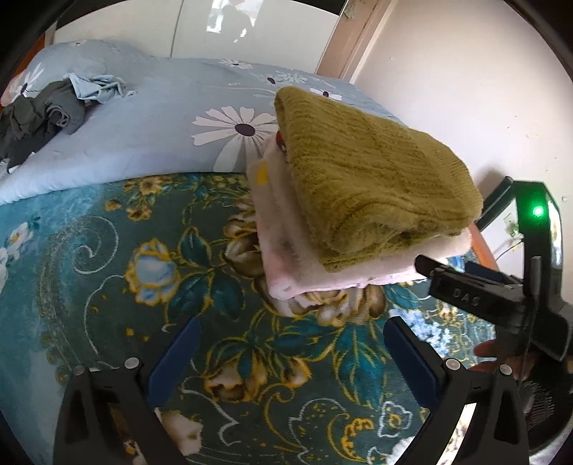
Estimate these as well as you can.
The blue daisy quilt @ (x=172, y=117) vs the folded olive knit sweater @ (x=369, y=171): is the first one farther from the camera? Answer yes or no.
yes
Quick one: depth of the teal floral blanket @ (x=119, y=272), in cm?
19.5 cm
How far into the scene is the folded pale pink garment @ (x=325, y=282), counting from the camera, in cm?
20.9 cm
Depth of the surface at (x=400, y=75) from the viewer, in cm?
151.6 cm
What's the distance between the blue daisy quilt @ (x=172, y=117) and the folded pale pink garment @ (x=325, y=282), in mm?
401 mm
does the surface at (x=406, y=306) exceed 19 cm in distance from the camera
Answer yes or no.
yes
